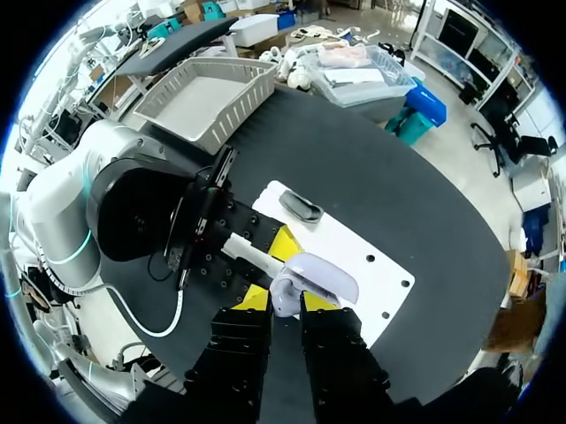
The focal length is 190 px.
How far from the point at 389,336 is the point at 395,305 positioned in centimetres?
6.1

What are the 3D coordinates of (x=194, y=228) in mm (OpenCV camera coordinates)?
(-73, 5, 134)

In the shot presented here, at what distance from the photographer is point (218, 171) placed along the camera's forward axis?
130 millimetres

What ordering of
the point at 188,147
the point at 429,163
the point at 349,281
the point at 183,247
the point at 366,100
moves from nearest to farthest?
the point at 349,281, the point at 183,247, the point at 429,163, the point at 188,147, the point at 366,100

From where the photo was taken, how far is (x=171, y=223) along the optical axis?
0.128 m

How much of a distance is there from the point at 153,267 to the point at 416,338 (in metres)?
0.535

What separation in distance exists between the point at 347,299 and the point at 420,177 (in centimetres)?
33.1

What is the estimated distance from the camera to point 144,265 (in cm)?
30.6

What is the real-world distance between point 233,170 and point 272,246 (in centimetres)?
24.9

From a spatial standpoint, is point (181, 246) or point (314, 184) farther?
point (314, 184)

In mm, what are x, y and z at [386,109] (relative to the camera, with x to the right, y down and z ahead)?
(371, -420, 527)

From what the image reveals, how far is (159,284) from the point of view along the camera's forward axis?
0.968 feet

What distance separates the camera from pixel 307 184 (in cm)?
30.7

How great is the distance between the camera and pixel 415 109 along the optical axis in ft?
2.703

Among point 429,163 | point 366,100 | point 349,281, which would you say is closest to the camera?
point 349,281

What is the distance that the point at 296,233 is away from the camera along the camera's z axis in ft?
0.931

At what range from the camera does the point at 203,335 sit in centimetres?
27.0

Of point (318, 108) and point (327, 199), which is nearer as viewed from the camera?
point (327, 199)

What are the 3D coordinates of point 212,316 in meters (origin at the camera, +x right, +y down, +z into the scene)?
(-0.129, 0.165, 0.276)

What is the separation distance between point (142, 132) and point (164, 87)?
15.1cm

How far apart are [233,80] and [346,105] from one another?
337 millimetres

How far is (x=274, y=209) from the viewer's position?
29.4 cm

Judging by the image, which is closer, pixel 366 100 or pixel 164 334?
pixel 164 334
